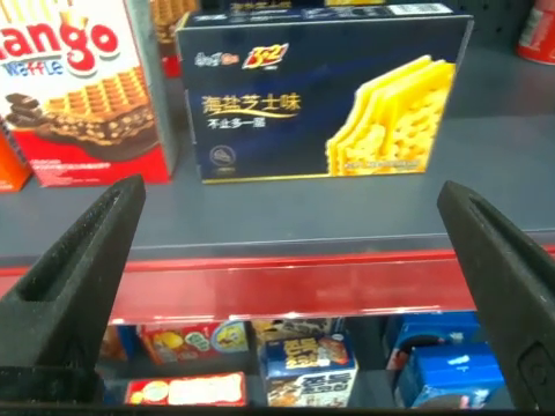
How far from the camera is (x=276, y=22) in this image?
194 millimetres

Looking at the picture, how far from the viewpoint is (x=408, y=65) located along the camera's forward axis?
0.675 ft

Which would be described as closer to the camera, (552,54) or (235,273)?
(235,273)

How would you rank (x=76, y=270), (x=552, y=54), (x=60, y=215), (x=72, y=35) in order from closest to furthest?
(x=76, y=270), (x=72, y=35), (x=60, y=215), (x=552, y=54)

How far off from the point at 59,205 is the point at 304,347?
0.983 ft

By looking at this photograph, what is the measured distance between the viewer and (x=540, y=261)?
9.2cm

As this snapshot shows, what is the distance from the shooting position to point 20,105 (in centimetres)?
20.0

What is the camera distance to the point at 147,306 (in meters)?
0.21

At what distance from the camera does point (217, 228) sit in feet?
0.71

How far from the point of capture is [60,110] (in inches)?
7.93

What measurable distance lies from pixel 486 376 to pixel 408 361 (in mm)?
85

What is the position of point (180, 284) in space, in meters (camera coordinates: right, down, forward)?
(-0.054, 0.043, 0.209)

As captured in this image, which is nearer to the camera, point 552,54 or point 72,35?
point 72,35

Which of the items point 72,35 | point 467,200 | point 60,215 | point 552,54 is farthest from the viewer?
point 552,54

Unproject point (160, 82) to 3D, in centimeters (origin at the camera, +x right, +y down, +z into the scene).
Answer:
(-6.9, -7.4, 22.1)

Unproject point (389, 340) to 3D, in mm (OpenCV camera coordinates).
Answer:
(161, 191, 550)

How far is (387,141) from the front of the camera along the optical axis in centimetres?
23.5

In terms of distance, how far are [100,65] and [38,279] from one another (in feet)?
0.48

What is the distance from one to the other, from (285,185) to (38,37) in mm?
155

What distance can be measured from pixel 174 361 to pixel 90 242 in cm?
51.7

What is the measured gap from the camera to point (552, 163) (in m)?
0.26

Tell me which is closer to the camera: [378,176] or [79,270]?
[79,270]
